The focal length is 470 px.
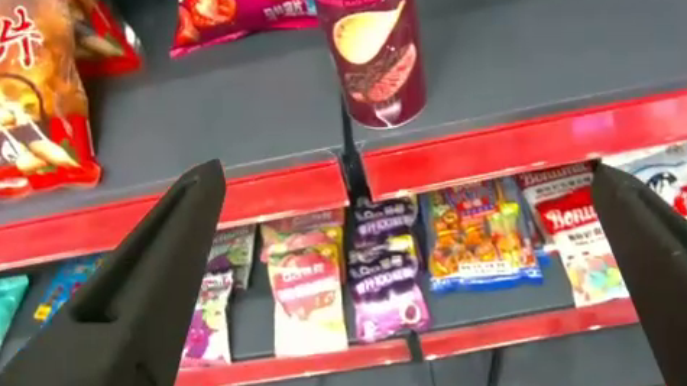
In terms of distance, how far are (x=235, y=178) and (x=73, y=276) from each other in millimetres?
676

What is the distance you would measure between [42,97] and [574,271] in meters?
0.660

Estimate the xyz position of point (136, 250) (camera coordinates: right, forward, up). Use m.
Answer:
(-0.041, 0.097, -0.012)

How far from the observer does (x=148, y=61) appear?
50.8 cm

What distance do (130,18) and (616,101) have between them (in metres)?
0.515

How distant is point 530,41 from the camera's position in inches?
15.15

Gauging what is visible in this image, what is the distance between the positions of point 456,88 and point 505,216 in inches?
15.55

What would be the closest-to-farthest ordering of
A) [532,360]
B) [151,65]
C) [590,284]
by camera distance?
[151,65]
[590,284]
[532,360]

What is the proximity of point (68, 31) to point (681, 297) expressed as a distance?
50.3 centimetres

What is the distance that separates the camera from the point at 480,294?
679 mm

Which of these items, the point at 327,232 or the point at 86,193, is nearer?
the point at 86,193

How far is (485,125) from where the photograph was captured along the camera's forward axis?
1.116 feet

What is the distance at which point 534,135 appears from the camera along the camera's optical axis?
1.103 ft

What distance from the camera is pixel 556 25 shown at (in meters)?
0.389

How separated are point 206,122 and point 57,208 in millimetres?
139

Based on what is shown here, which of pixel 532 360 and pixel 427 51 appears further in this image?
pixel 532 360

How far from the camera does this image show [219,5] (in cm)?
45.0

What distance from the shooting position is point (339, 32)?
0.305 metres

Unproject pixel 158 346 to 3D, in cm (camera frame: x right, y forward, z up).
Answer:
(-3.4, 8.9, -2.8)

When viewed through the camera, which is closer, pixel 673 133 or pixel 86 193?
pixel 673 133

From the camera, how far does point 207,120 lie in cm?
42.2

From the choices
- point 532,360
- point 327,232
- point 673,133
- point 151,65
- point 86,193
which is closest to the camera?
point 673,133

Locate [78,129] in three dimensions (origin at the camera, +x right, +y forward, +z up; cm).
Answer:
(-22.5, 42.2, 5.4)
